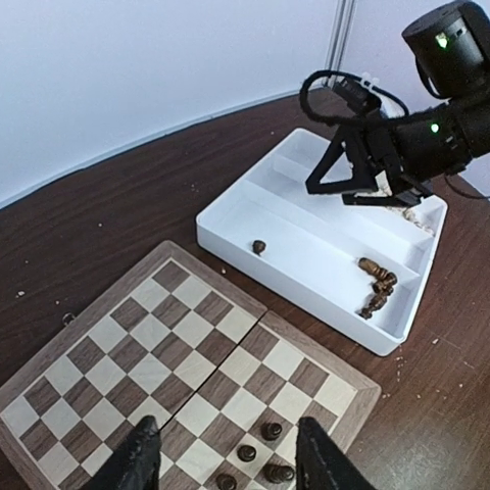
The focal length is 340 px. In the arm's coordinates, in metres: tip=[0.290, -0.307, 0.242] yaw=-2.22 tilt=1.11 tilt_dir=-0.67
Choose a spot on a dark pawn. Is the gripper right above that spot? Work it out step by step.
Dark pawn: at (247, 453)
Going straight down, the gripper lands at: (219, 471)
Gap right in the picture ≈ 0.023 m
Gap up in the picture ≈ 0.015 m
Picture right, in the arm's axes = (cos(yaw), sin(yaw)) = (cos(-2.22), sin(-2.22)) = (-0.605, -0.797)
Picture up, in the arm's axes = (-sin(yaw), cos(yaw)) = (0.797, -0.605)
Move = gap right · picture right + gap up · picture up = 0.023 · (-0.605, -0.797) + 0.015 · (0.797, -0.605) = (-0.002, -0.027) m
New position = tip + move = (0.290, -0.307) + (-0.002, -0.027) = (0.288, -0.334) m
Distance to move = √((-0.002)² + (-0.027)²) = 0.027 m
Lined up (within 0.02 m)? 0.027 ≥ 0.02, so no
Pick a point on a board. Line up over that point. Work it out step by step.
Board: at (174, 346)
Going straight down, the gripper lands at: (219, 471)
Gap right in the picture ≈ -0.045 m
Gap up in the picture ≈ 0.116 m
Picture right, in the arm's axes = (cos(yaw), sin(yaw)) = (cos(-2.22), sin(-2.22)) = (-0.605, -0.797)
Picture up, in the arm's axes = (-sin(yaw), cos(yaw)) = (0.797, -0.605)
Move = gap right · picture right + gap up · picture up = -0.045 · (-0.605, -0.797) + 0.116 · (0.797, -0.605) = (0.120, -0.034) m
New position = tip + move = (0.290, -0.307) + (0.120, -0.034) = (0.410, -0.341) m
Distance to move = √(0.120² + (-0.034)²) = 0.125 m
Lined up before moving (within 0.02 m)? 0.125 ≥ 0.02, so no
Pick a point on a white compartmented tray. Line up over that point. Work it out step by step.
White compartmented tray: at (316, 237)
Going straight down, the gripper lands at: (219, 471)
Gap right in the picture ≈ 0.121 m
Gap up in the picture ≈ 0.277 m
Picture right, in the arm's axes = (cos(yaw), sin(yaw)) = (cos(-2.22), sin(-2.22)) = (-0.605, -0.797)
Picture up, in the arm's axes = (-sin(yaw), cos(yaw)) = (0.797, -0.605)
Move = gap right · picture right + gap up · picture up = 0.121 · (-0.605, -0.797) + 0.277 · (0.797, -0.605) = (0.148, -0.264) m
New position = tip + move = (0.290, -0.307) + (0.148, -0.264) = (0.438, -0.571) m
Distance to move = √(0.148² + (-0.264)²) = 0.303 m
Lined up before moving (within 0.02 m)? 0.303 ≥ 0.02, so no
